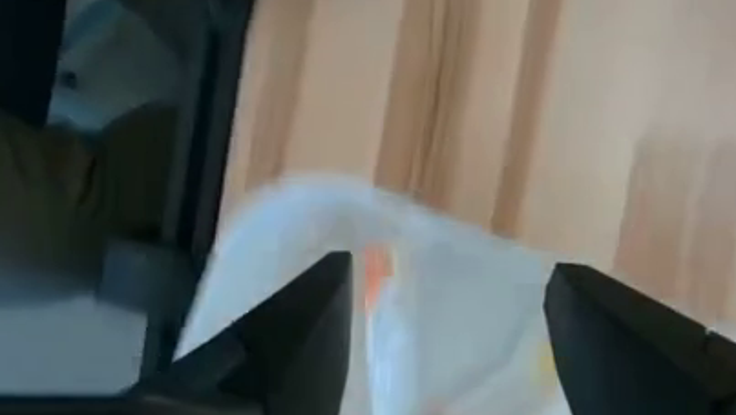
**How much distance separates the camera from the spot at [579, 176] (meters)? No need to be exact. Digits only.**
0.20

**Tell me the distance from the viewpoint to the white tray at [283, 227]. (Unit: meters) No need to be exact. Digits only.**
0.21

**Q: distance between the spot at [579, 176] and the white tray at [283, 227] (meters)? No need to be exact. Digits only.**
0.10

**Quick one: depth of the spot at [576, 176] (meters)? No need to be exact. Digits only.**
0.20

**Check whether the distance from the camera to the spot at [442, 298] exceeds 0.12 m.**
Yes.

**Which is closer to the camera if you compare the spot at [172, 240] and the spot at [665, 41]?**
spot at [665, 41]

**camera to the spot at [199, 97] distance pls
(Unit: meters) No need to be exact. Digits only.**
0.22

